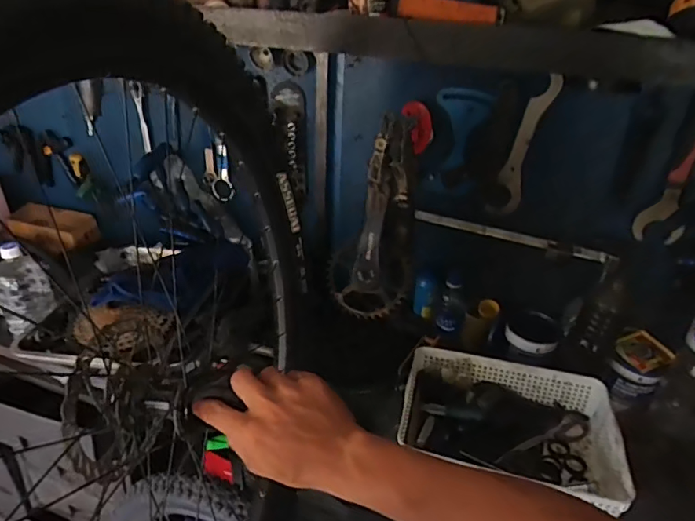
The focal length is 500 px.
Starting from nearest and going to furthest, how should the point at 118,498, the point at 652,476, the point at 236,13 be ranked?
the point at 236,13 < the point at 652,476 < the point at 118,498

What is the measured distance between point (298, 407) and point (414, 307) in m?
0.648

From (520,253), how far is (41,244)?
3.835ft

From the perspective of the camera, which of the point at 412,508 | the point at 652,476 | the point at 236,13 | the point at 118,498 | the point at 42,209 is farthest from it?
the point at 42,209

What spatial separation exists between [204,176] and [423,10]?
0.651 meters

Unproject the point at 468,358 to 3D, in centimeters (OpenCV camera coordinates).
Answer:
(22.2, 18.2, 92.0)

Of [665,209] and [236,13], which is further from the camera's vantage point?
[665,209]

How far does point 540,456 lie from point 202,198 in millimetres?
871

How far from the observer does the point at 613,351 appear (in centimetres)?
91.0

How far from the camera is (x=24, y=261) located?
0.955 metres

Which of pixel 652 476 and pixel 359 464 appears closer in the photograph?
pixel 359 464

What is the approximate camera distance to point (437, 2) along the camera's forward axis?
2.050 ft

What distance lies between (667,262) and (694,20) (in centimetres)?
48.6

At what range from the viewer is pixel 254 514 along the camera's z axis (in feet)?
2.199

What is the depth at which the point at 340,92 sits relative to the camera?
95.1 centimetres

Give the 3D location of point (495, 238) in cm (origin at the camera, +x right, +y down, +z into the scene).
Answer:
(28.6, -4.3, 96.4)

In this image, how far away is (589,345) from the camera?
34.35 inches

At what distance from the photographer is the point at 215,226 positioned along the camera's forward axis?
46.24 inches

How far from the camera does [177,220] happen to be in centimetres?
118.8

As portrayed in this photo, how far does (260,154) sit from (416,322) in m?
0.541

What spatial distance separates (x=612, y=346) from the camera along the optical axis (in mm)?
908

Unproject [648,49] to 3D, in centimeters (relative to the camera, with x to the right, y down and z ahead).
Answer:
(34.8, -24.4, 58.0)

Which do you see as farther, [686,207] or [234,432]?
[686,207]
